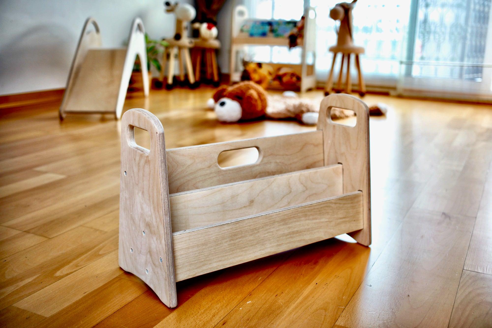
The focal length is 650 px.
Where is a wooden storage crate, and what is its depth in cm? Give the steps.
Location: (239, 197)
Endpoints: (121, 224), (369, 169)
Size in the image = √((369 − 121)² + (224 − 169)²) = 254 px
Actual size ≈ 48.1 cm
Depth = focal length × actual size / size in the image = 650 × 48.1 / 254 = 123.1 cm
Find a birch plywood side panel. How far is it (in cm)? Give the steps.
Location: (145, 207)
Endpoints: (137, 108), (164, 303)
Size in the image = √((164 − 137)² + (303 − 108)²) = 197 px
Actual size ≈ 34.9 cm
Depth = focal length × actual size / size in the image = 650 × 34.9 / 197 = 115.2 cm
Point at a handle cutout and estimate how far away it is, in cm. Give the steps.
Location: (238, 157)
Endpoints: (217, 161), (259, 154)
Size in the image = √((259 − 217)² + (161 − 154)²) = 43 px
Actual size ≈ 11.2 cm
Depth = focal length × actual size / size in the image = 650 × 11.2 / 43 = 169.3 cm
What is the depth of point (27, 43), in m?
2.401
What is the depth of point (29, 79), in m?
2.448
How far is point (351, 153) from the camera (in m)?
1.300
